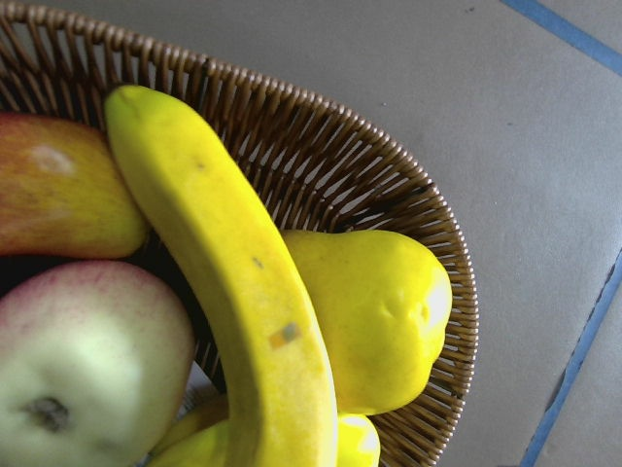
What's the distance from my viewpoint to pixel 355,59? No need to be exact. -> 228 millimetres from the camera.
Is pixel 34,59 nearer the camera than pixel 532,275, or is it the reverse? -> Going with pixel 34,59.
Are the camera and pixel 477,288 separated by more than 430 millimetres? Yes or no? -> no
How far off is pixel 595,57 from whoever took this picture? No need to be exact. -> Somewhere near 254 millimetres.
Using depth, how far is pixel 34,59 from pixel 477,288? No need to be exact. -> Somewhere around 242 millimetres.
